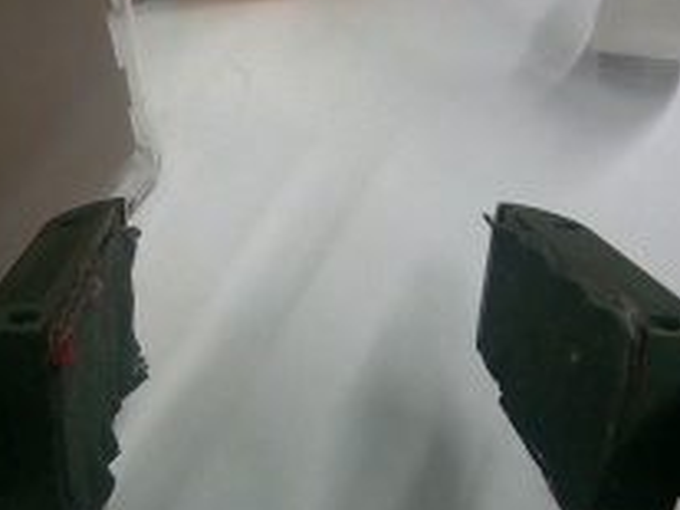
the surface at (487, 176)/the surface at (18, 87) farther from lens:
The surface at (487, 176)
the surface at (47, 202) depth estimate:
114 millimetres
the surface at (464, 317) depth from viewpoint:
132 millimetres
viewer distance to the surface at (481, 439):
119 millimetres
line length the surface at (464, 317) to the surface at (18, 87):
84 millimetres
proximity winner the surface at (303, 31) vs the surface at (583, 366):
The surface at (583, 366)
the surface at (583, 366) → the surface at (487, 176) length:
84 millimetres
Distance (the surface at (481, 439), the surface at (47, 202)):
81 millimetres
